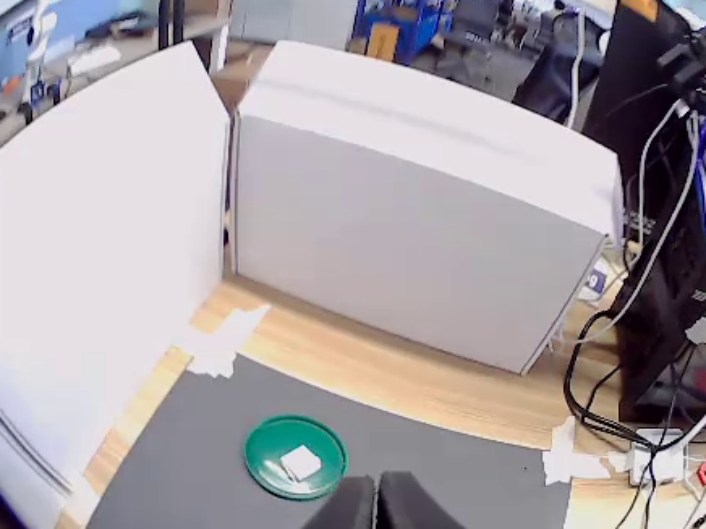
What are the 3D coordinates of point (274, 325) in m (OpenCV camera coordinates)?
(-0.080, 0.063, 0.462)

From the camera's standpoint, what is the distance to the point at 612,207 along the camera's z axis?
1.105 feet

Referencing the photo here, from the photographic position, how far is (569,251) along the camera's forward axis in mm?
349

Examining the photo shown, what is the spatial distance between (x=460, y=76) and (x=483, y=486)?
4185mm

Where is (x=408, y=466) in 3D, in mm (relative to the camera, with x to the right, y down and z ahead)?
(46, 178, 356)

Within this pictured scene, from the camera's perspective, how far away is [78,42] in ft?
5.473

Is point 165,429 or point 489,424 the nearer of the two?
point 165,429

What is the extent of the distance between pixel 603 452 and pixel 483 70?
422.2cm

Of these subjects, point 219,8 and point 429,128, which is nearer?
point 429,128

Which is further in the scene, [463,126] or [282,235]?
[282,235]

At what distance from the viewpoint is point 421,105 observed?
36.5 cm

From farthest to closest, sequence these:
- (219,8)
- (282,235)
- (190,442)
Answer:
(219,8) → (282,235) → (190,442)

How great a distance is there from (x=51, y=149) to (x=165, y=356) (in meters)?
0.252

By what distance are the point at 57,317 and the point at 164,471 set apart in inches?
6.20

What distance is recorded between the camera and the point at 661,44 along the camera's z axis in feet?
1.268

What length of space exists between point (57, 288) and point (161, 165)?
140 millimetres

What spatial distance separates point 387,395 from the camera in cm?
41.8

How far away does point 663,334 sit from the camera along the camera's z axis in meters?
0.372

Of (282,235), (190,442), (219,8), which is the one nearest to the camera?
(190,442)

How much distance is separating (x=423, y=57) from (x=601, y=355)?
415.2 centimetres

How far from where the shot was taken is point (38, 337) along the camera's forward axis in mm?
218

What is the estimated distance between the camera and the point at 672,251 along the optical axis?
387 mm

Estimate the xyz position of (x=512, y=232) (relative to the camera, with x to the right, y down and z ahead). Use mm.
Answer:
(130, -25, 359)
